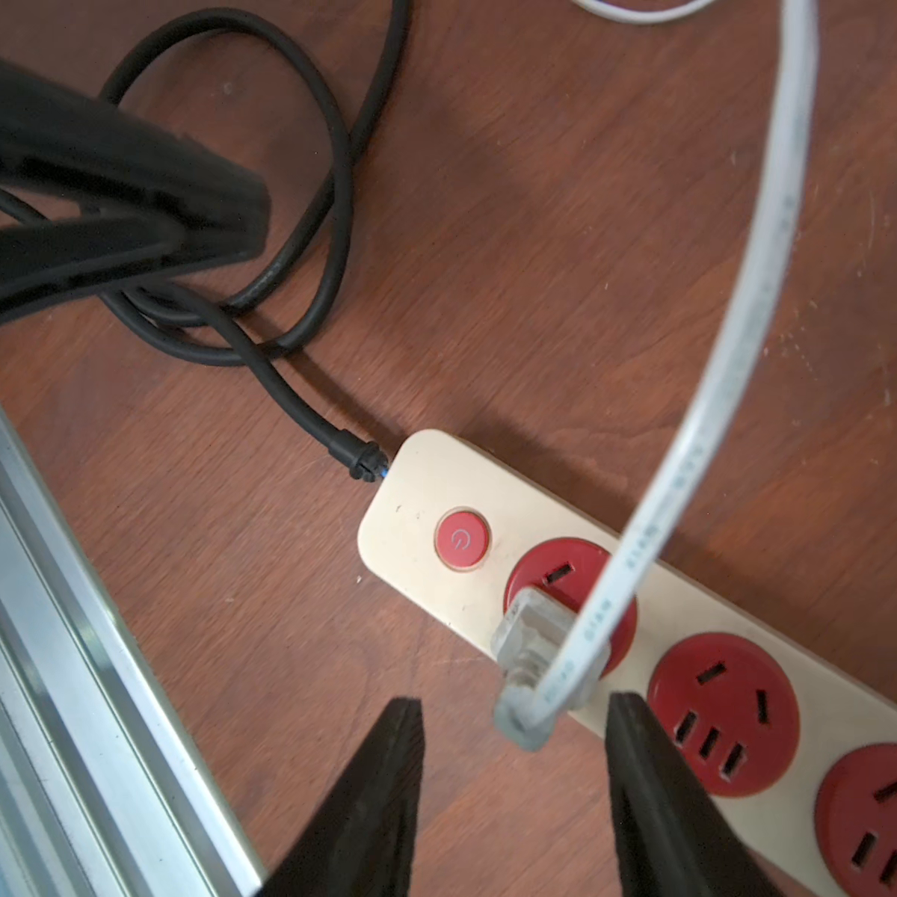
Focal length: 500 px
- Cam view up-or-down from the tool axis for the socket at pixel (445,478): Up.
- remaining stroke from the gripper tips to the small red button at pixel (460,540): 5 centimeters.
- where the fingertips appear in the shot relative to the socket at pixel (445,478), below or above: Below.
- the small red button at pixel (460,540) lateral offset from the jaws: Left: 2 centimeters.
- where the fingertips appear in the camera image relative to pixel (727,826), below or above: Above.
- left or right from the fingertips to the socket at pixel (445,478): Left.
